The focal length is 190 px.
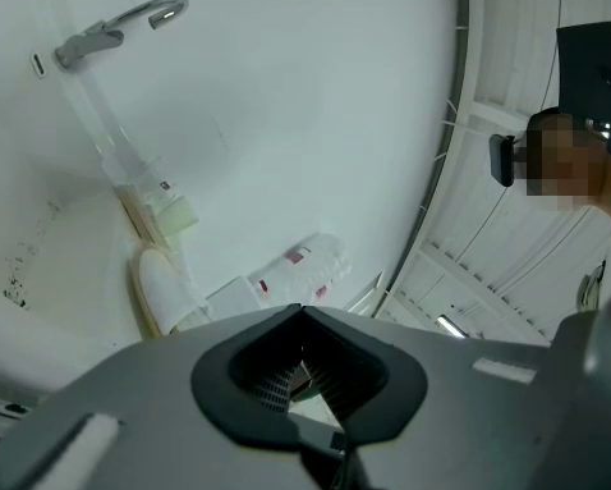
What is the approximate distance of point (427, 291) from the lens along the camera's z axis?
2705mm

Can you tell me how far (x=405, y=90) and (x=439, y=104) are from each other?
1.724 ft

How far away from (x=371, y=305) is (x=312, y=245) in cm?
300.0

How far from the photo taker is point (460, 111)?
971mm

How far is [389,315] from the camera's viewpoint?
3940 mm

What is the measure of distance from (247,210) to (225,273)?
30.9 centimetres

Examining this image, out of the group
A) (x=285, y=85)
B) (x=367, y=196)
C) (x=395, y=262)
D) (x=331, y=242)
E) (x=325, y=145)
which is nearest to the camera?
(x=285, y=85)

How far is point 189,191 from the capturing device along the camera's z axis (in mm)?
485

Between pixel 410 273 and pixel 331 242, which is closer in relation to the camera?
pixel 331 242

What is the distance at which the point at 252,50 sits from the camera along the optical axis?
32.3cm

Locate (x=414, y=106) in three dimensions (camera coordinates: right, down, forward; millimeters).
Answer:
(628, -754, 828)

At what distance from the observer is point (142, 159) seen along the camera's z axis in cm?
35.0

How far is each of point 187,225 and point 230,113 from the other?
0.315m

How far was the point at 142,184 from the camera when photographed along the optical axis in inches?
13.52

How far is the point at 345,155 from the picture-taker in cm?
76.0

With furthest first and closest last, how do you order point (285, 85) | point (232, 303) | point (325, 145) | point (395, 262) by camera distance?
point (395, 262)
point (232, 303)
point (325, 145)
point (285, 85)

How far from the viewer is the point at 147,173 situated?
0.354 m

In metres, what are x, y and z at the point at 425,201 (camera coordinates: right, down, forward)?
(1.257, -0.422, 1.799)

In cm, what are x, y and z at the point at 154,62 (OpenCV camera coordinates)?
(-32.9, -37.6, 22.9)

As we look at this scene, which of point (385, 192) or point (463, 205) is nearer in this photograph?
point (385, 192)

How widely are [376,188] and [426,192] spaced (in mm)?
1047

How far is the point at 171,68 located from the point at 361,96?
652mm

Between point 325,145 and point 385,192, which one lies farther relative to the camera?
point 385,192
